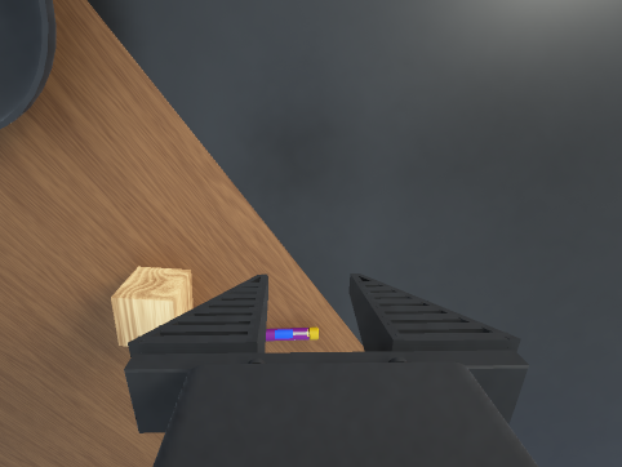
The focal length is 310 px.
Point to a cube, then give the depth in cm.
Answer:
(150, 301), 20.3 cm

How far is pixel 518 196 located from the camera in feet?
0.78

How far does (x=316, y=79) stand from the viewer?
0.20 m

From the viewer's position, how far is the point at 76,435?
310mm

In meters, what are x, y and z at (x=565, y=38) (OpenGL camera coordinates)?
(0.152, 0.119, -0.198)

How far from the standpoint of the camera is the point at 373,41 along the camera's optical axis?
0.622 feet

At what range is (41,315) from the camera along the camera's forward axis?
0.817 ft

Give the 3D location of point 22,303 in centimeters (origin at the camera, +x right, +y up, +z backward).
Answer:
(-24.4, -5.9, -24.3)

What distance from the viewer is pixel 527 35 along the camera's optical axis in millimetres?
196

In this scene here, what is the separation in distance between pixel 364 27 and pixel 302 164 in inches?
3.51

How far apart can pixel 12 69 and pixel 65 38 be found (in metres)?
0.04

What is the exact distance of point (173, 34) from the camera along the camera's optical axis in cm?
17.8

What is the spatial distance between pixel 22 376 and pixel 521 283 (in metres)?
0.45

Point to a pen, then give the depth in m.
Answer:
(292, 334), 0.263 m

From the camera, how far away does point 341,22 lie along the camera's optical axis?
18.4cm

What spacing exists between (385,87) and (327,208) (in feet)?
0.29
